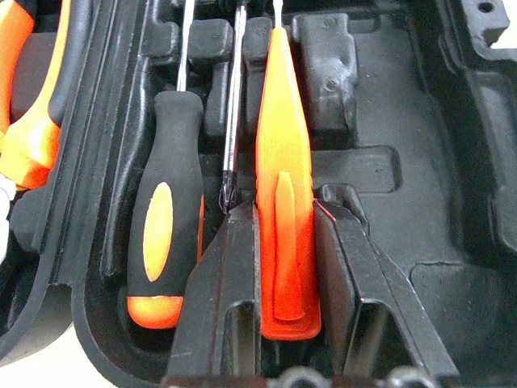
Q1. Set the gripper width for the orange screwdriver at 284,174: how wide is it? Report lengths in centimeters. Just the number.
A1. 1.5

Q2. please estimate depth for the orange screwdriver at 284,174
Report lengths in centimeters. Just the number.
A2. 8.7

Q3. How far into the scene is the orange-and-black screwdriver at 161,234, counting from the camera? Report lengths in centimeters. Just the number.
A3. 9.5

